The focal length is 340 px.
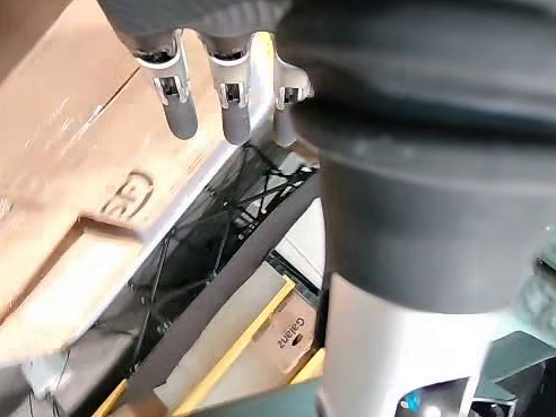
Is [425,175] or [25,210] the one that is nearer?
[425,175]

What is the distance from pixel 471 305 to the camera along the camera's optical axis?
0.067 metres

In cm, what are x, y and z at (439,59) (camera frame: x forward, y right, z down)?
(4.8, 2.2, -2.1)

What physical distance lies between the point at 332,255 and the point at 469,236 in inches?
1.11

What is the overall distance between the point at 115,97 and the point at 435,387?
29.3cm

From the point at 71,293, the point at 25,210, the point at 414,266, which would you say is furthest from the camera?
the point at 71,293

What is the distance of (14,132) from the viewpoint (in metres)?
0.225

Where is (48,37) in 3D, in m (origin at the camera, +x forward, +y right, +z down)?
(0.202, -0.142, -0.105)

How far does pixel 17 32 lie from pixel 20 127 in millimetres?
62

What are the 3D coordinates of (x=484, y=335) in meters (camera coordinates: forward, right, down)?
(0.071, 0.042, 0.026)

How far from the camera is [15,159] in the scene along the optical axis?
0.240 m

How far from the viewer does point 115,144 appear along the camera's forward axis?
0.316 meters

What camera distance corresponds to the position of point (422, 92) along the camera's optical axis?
0.052 metres

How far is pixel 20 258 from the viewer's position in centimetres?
32.2

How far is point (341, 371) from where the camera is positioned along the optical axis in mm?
83

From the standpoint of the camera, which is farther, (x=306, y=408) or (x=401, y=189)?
(x=306, y=408)

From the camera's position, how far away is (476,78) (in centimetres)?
4.8

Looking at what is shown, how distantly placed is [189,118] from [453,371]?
0.147 m

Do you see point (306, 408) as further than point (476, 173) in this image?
Yes

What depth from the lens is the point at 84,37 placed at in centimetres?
22.1

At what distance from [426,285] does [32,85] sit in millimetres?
257

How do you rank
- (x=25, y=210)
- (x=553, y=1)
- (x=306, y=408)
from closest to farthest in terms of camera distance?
(x=553, y=1) < (x=306, y=408) < (x=25, y=210)

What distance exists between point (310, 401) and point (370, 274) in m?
0.125
